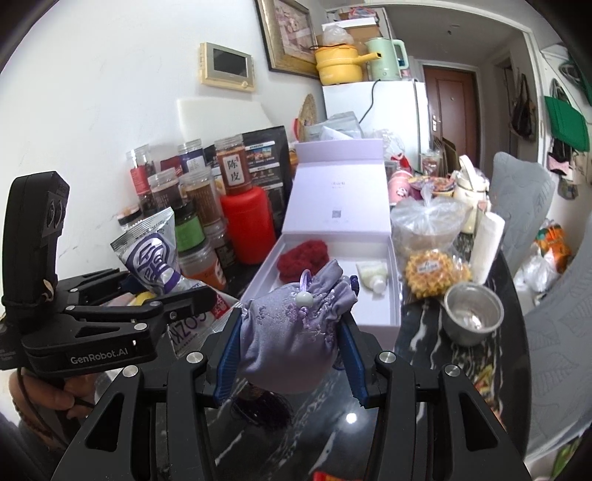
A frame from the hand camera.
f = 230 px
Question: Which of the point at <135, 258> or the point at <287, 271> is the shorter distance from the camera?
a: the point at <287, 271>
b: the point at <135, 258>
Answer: b

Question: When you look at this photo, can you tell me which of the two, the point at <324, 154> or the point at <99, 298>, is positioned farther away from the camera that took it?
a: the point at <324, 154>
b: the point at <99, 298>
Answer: a

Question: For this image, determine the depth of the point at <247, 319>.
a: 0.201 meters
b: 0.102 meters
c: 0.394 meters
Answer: b

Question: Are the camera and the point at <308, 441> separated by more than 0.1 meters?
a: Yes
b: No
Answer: a

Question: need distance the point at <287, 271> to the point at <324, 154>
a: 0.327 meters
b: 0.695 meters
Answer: a

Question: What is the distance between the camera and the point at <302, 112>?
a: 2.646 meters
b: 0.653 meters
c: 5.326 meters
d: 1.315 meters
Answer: b

